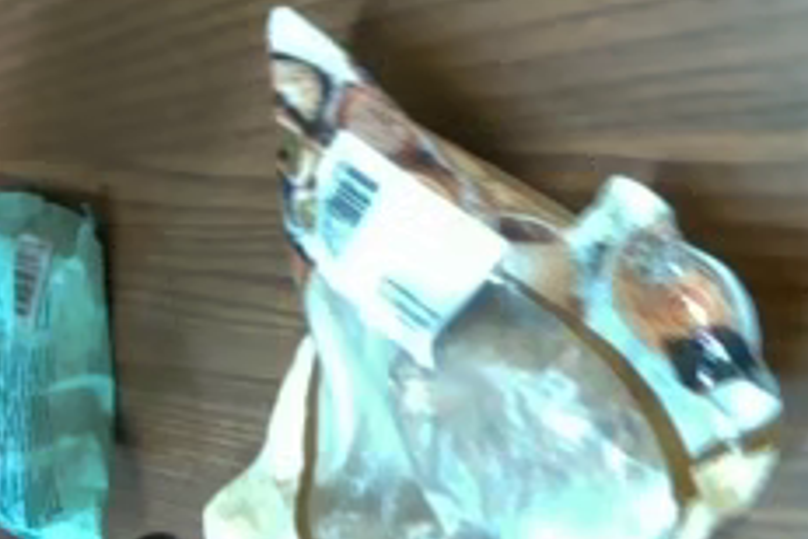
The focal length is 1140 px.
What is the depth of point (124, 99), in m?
0.357
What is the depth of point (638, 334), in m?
0.240
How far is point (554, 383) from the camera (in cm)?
25.4
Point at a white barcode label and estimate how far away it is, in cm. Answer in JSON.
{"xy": [404, 250], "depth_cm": 26.8}
